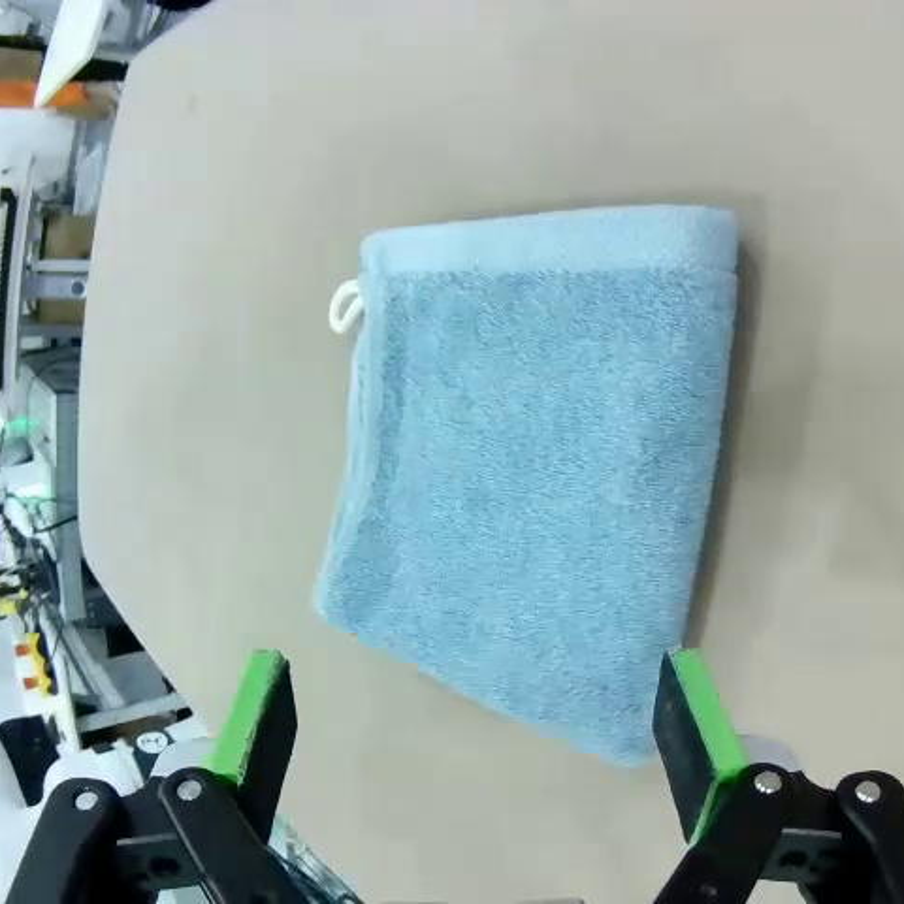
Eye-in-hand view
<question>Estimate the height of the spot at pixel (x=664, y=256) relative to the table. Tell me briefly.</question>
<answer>It's 0.02 m up.</answer>
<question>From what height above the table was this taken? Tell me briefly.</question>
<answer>It's 0.20 m up.</answer>
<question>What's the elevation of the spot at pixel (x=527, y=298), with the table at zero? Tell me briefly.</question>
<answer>Its height is 0.02 m.</answer>
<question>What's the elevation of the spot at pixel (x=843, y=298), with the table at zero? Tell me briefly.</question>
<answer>It's 0.00 m up.</answer>
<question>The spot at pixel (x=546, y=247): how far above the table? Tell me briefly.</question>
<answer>It's 0.02 m up.</answer>
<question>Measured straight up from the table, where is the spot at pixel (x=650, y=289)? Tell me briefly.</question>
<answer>Its height is 0.02 m.</answer>
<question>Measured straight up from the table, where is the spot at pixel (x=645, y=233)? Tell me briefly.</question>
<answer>Its height is 0.02 m.</answer>
